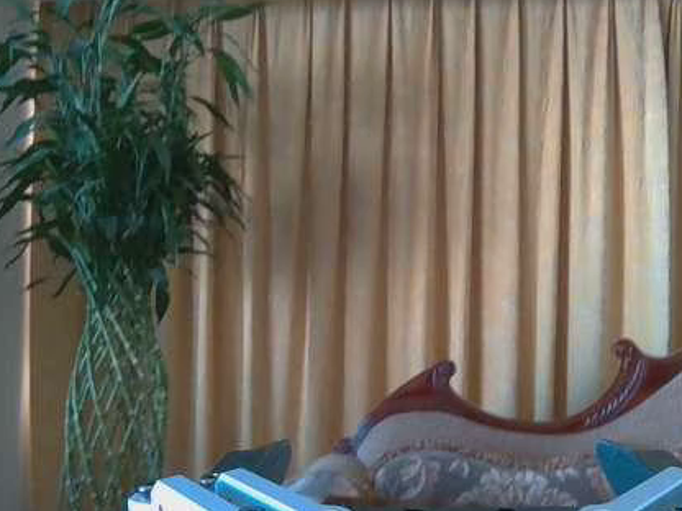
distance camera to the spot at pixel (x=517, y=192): 2.52 m.
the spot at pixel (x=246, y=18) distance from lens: 2.77 m.
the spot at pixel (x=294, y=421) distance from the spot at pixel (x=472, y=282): 0.94 m.
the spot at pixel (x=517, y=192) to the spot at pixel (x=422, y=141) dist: 0.43 m.
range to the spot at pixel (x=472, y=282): 2.54 m.
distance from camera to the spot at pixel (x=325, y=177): 2.69 m.
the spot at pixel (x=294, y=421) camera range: 2.67 m.
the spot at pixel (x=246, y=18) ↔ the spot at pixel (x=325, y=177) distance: 0.73 m.
